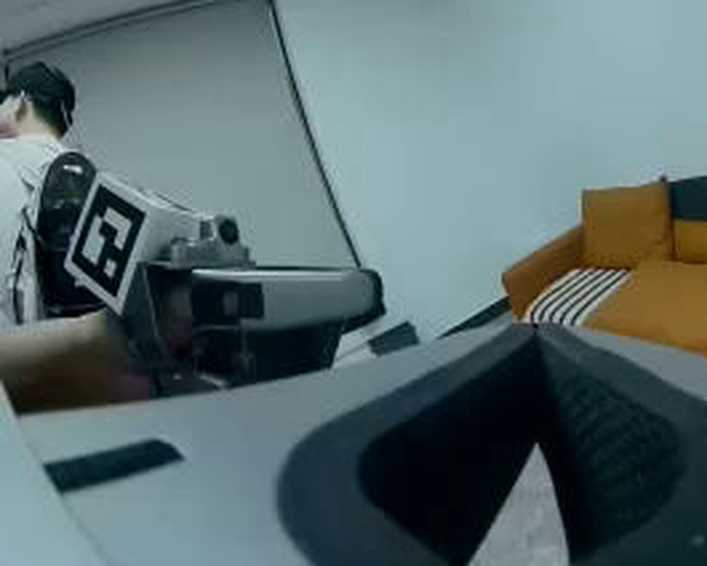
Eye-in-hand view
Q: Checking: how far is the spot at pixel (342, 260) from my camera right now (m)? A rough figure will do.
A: 2.68
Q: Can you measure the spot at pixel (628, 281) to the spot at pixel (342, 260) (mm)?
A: 1804
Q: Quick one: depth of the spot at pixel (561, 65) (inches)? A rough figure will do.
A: 60
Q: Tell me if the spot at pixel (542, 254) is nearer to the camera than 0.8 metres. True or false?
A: false
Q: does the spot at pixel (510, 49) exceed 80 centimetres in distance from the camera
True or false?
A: true
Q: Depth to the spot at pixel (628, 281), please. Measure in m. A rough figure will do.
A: 1.15
